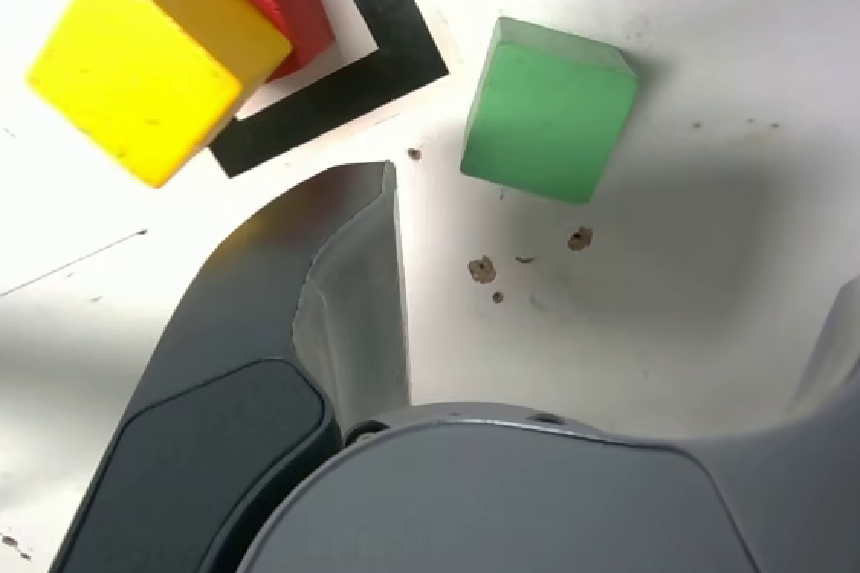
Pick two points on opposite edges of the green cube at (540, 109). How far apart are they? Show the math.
Real size ≈ 4.1 cm
Opposite edges: (476, 91), (618, 133)
Size in the image = √((618 − 476)² + (133 − 91)²) = 148 px
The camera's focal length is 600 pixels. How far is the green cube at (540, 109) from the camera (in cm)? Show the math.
Depth = focal length × real size ÷ size in the image = 600 × 4.1 ÷ 148 = 16.6 cm
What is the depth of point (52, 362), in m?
0.309
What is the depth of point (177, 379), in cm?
7.5
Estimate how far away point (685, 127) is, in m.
0.200
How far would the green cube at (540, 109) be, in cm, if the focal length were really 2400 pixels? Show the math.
Depth = focal length × real size ÷ size in the image = 2400 × 4.1 ÷ 148 = 66.5 cm
